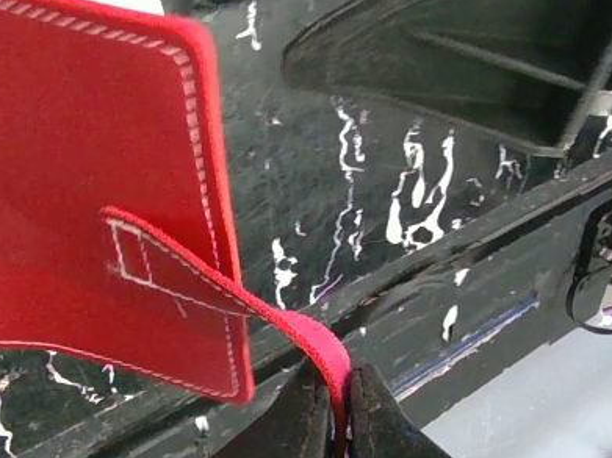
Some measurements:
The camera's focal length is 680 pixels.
- farther item, the surface at 432,22 vs the surface at 155,50: The surface at 432,22
- measured distance the card holder at 54,174 to the surface at 155,50: 4 centimetres
- range to the card holder at 54,174: 14 centimetres
- the surface at 190,336 to the surface at 252,441 straight line: 7 centimetres
